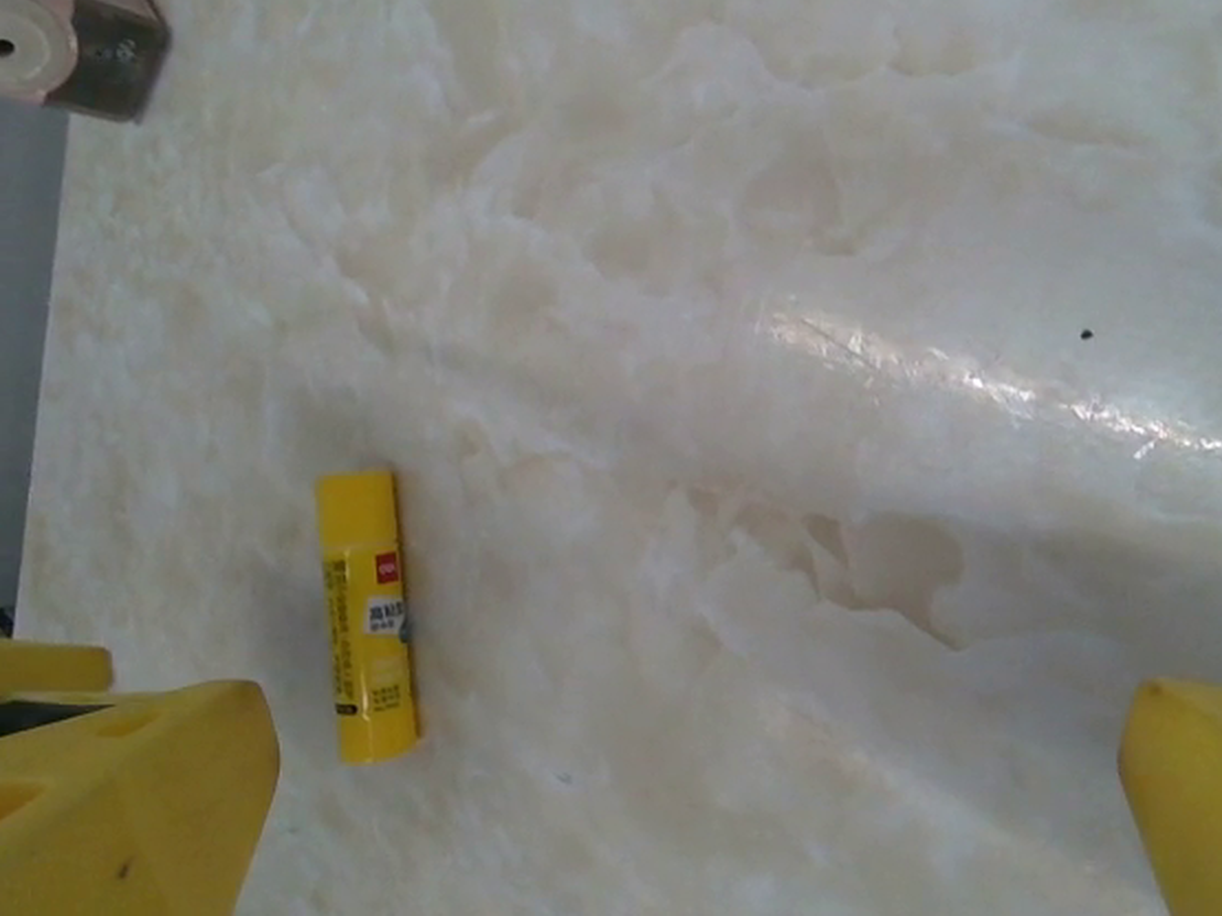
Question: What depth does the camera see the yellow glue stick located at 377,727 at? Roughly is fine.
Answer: The camera is 29 cm from the yellow glue stick located at 377,727.

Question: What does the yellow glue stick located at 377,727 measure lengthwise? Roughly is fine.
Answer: I'd put the yellow glue stick located at 377,727 at 10 cm.

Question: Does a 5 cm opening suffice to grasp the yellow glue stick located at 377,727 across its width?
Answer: Yes

